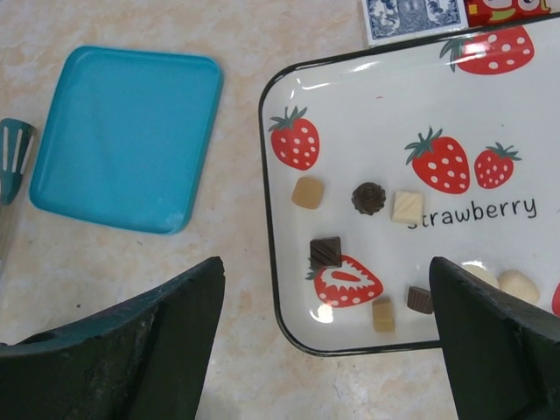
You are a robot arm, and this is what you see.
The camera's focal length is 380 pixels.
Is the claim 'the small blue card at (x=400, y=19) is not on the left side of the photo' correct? yes
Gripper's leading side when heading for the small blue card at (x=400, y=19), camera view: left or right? right
